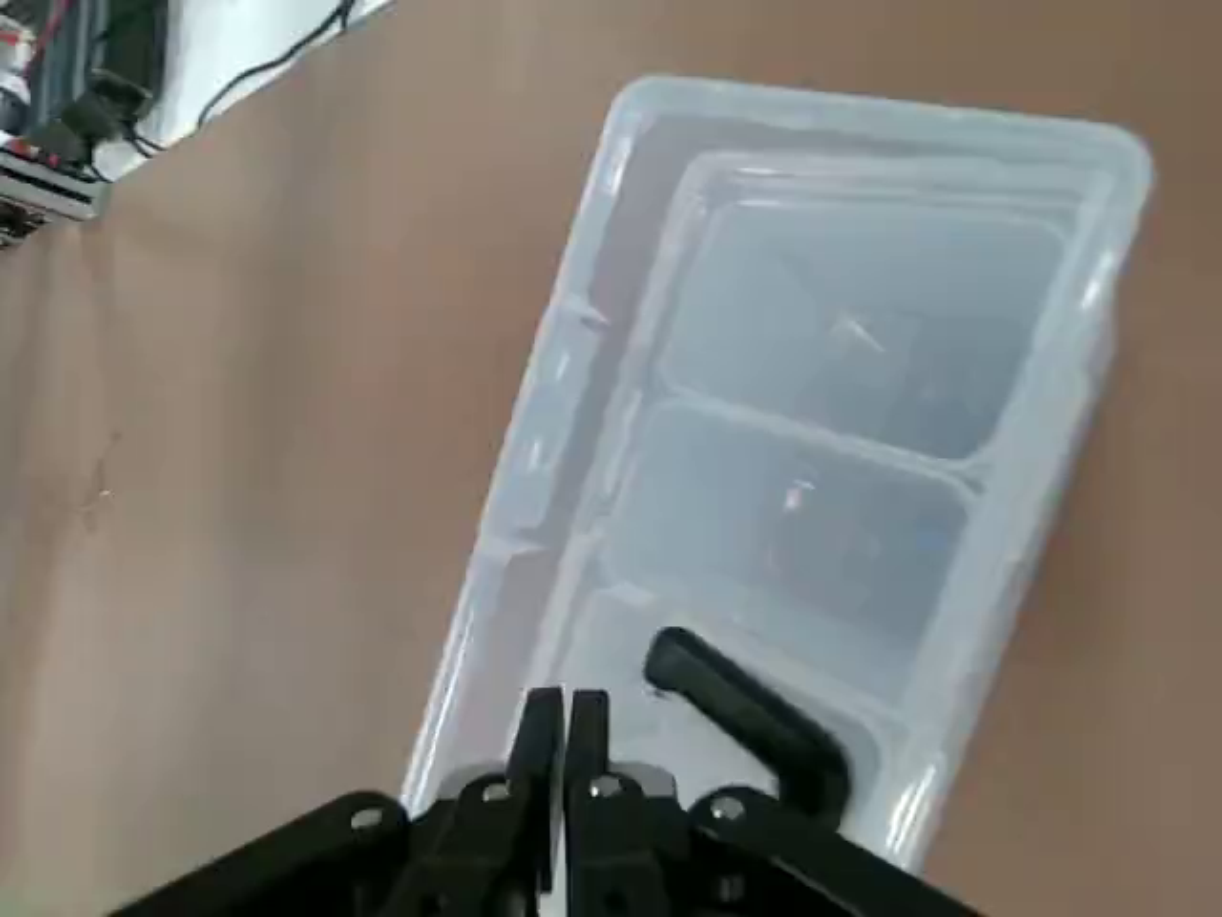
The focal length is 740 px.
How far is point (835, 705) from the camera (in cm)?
19.5
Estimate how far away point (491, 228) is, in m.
0.399
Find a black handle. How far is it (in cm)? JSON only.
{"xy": [745, 723], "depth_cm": 15.8}
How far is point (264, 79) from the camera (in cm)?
60.6
